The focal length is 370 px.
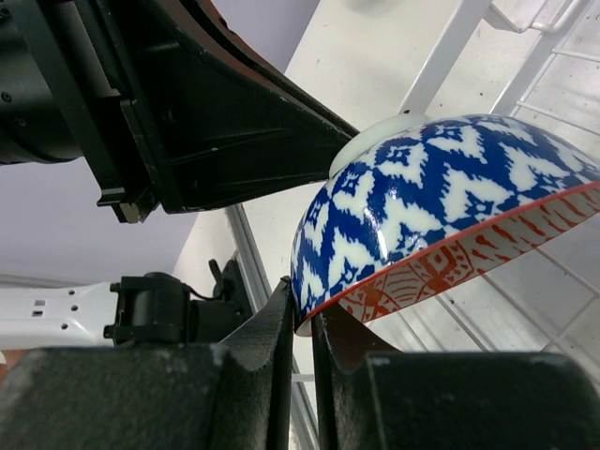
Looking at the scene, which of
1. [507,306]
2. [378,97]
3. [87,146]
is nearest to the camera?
[87,146]

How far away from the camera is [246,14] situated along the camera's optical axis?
0.506m

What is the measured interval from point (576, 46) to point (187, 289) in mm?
401

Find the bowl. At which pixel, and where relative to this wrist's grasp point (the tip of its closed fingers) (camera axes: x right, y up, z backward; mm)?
(441,197), offset (32, 26, 66)

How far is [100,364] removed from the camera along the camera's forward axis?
0.108 ft

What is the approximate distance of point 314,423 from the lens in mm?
323

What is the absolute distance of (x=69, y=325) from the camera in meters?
0.345

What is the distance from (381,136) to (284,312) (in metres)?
0.064

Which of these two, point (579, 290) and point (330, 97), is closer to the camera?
point (579, 290)

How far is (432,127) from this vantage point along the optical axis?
0.101 metres

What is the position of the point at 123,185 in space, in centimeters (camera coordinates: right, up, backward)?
(-6.8, 1.7, -13.6)

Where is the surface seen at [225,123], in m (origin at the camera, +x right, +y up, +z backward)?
(-0.032, 0.041, -0.141)

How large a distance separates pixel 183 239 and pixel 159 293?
13.81 inches

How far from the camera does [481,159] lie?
0.086 meters

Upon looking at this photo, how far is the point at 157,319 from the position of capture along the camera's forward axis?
0.371m

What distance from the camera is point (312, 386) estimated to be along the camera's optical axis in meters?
0.338

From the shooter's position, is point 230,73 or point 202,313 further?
point 202,313

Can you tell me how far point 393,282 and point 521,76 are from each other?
16.3 centimetres
